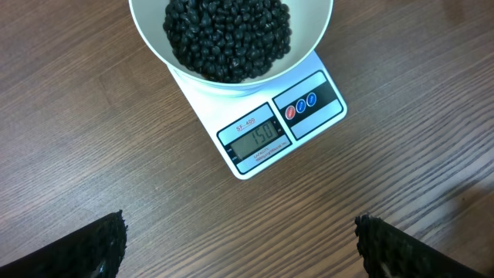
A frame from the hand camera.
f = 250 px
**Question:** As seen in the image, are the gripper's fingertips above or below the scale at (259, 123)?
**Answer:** The gripper's fingertips appear below the scale at (259, 123) in the image.

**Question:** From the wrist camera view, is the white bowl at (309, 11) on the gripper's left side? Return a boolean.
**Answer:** false

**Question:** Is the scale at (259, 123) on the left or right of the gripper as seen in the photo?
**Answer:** From what I can see, right.

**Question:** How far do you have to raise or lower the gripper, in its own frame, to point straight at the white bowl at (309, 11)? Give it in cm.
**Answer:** It's 7.8 centimeters up in the gripper's frame.

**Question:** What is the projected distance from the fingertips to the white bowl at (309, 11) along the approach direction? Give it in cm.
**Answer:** Close to 19.7 centimeters.

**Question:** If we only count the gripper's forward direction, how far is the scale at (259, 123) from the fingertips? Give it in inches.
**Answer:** Looks like 7.4 inches.

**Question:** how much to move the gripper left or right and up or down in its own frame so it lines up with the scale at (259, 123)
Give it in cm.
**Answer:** Move the gripper 1.4 centimeters right and 3.5 centimeters down.

